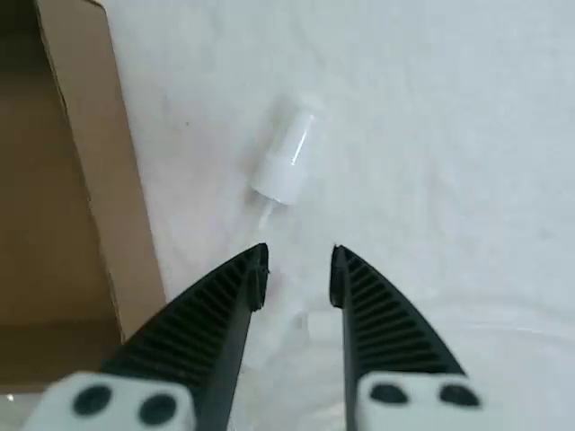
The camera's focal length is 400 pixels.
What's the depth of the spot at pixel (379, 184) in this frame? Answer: Somewhere near 21.5 cm.
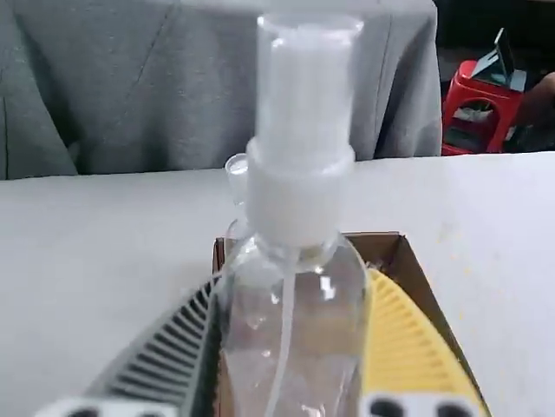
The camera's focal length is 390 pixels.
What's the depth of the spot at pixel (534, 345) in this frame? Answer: Somewhere near 33.1 cm.
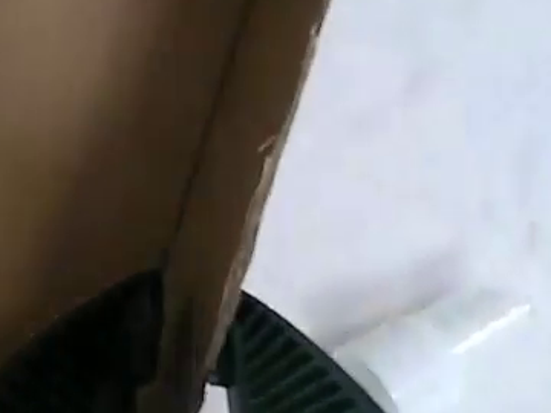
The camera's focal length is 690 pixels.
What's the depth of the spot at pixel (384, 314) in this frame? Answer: Somewhere near 17.9 cm.
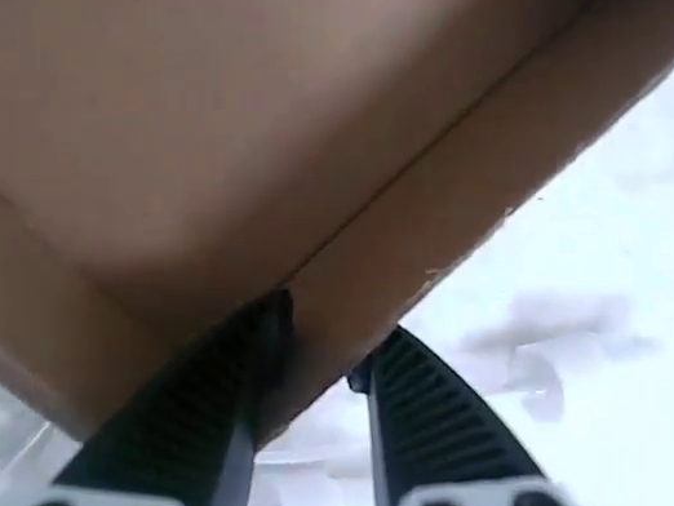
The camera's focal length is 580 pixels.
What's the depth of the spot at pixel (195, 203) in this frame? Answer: Somewhere near 15.3 cm.
